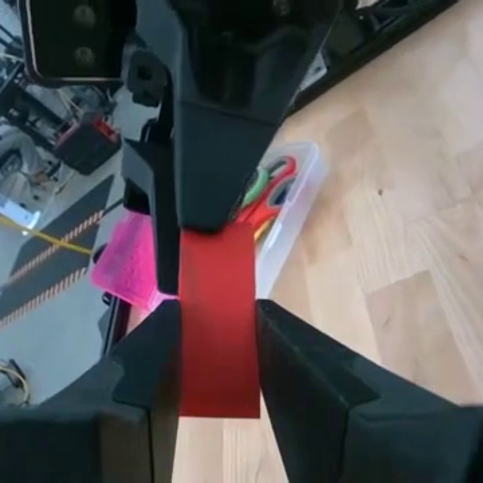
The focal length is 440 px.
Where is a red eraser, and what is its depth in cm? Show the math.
Location: (220, 380)
Edges: (216, 234), (221, 416)
Apparent span = √((221 − 216)² + (416 − 234)²) = 182 px
True span ≈ 4.4 cm
Depth = focal length × true span ÷ apparent span = 440 × 4.4 ÷ 182 = 10.6 cm
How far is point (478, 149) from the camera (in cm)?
32.7
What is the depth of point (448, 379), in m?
0.26
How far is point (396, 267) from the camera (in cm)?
32.4
